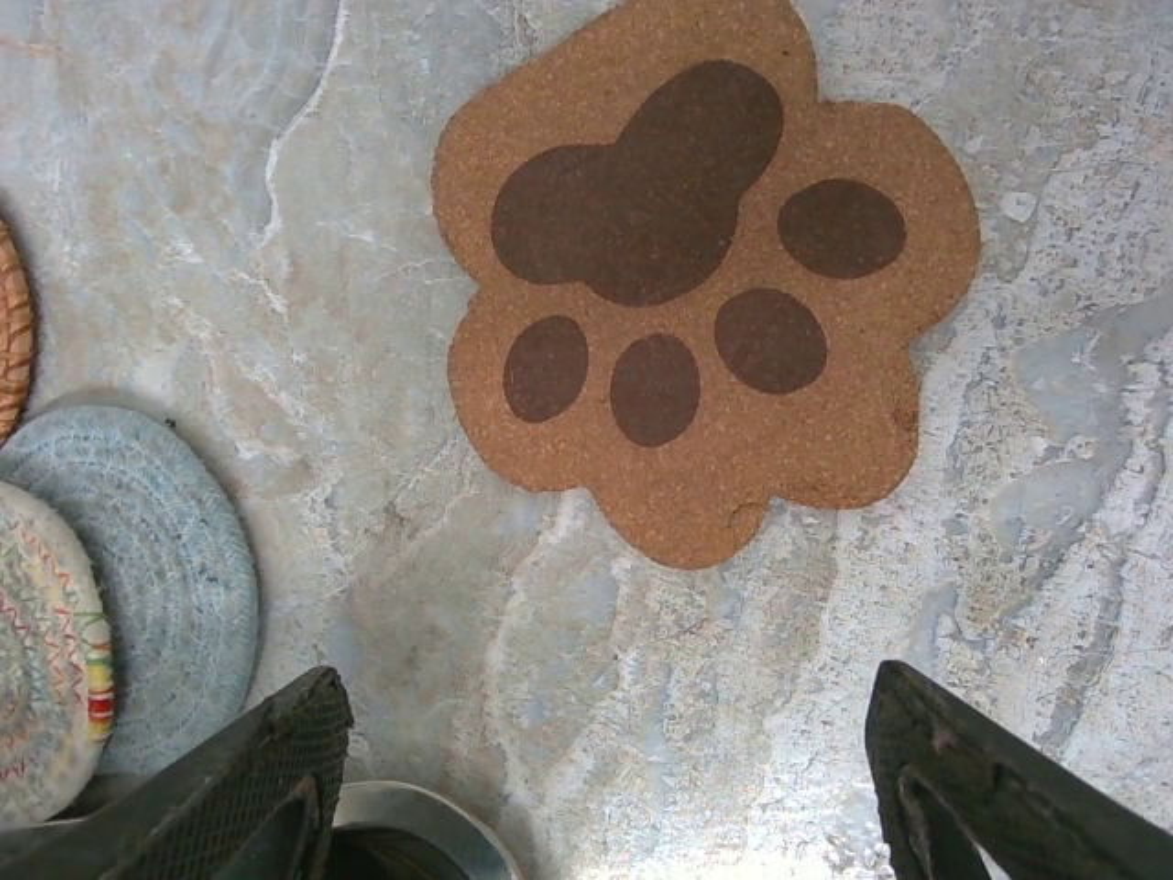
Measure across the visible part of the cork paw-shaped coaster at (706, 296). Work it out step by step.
Real size ~ 10.8 cm
Opposite edges: (472, 301), (980, 257)
Size in the image = sqrt((980 - 472)**2 + (301 - 257)**2) = 510 px
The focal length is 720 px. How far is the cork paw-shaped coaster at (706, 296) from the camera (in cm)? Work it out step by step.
Distance = focal length * real size / size in the image = 720 * 10.8 / 510 = 15.2 cm
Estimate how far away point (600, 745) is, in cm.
17.4
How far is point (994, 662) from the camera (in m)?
0.149
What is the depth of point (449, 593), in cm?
18.2
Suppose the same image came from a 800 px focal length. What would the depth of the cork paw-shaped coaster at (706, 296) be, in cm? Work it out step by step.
Distance = focal length * real size / size in the image = 800 * 10.8 / 510 = 16.9 cm
